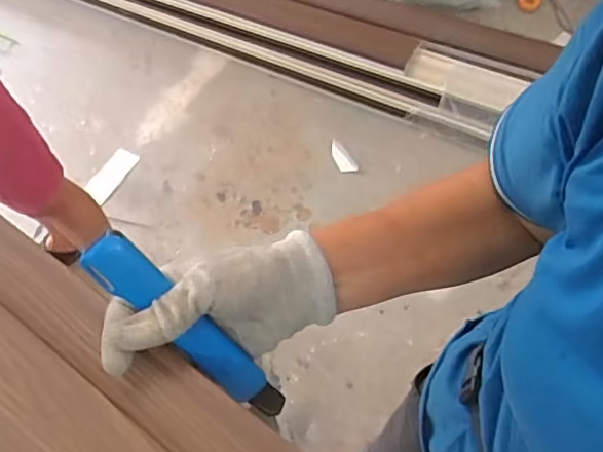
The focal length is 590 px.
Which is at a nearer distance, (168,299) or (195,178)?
(168,299)

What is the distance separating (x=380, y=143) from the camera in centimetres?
175.4

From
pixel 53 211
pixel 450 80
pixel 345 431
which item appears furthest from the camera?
pixel 450 80

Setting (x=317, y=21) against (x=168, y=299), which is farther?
(x=317, y=21)

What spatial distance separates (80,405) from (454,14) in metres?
1.865

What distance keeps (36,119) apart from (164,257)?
0.732 metres

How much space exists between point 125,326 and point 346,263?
14.6 centimetres

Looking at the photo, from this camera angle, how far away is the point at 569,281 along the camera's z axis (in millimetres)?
276

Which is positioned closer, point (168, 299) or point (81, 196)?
point (168, 299)

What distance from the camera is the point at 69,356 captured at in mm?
351

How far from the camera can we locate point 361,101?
1772 mm

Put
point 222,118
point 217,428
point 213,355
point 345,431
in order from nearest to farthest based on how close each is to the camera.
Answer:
1. point 217,428
2. point 213,355
3. point 345,431
4. point 222,118

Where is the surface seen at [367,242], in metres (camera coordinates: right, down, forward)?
(0.044, 0.011, 0.395)

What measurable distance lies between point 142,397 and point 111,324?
0.046 meters

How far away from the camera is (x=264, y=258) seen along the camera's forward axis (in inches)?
14.03

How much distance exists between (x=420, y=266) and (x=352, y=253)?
0.050 meters

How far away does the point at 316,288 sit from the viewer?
1.206 feet

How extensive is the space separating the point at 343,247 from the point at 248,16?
1.527 m

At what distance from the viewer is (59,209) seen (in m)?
1.168

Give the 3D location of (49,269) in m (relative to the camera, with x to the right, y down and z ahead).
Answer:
(-0.169, 0.029, 0.386)

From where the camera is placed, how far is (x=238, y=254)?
0.357 meters

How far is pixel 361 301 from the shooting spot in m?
0.396

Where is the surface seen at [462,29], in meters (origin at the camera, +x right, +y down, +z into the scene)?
(0.497, -0.608, 1.835)
